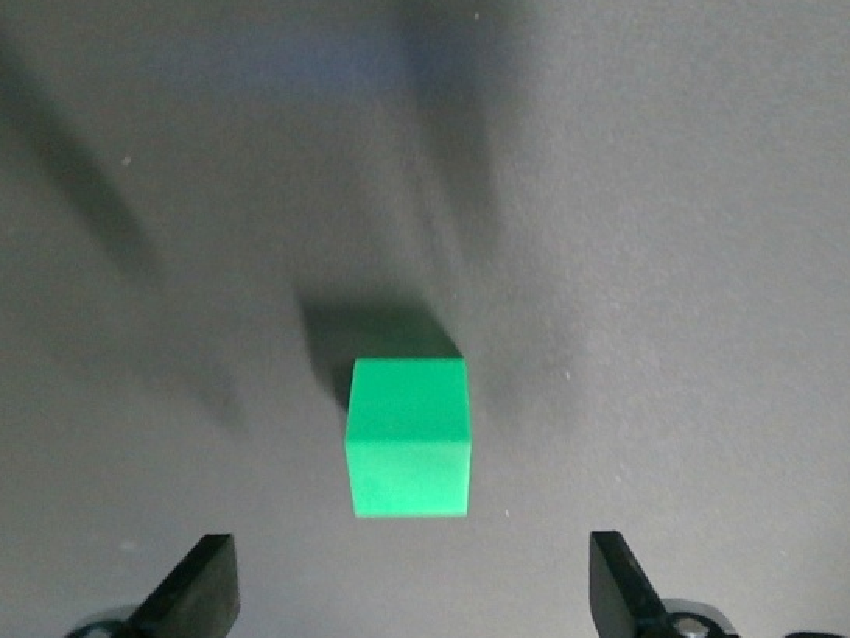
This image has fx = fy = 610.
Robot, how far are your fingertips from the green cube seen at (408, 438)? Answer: about 3.7 centimeters
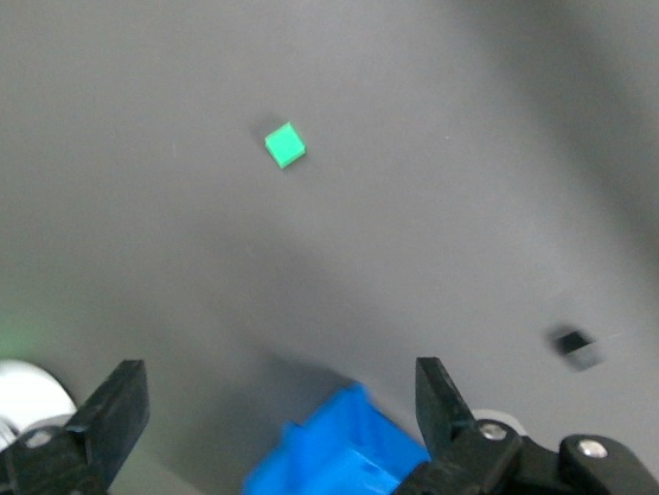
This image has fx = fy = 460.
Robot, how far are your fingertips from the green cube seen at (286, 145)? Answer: about 41.7 centimeters
